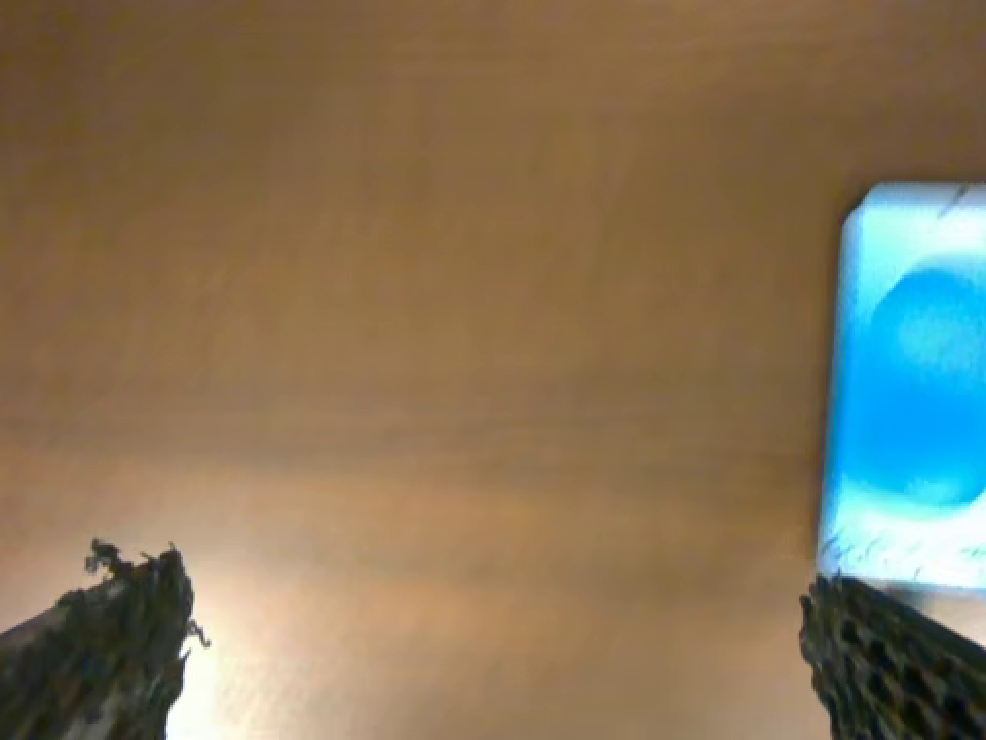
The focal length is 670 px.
[INFO] fingertip-to-phone @ (950, 245) distance: 26.8 cm
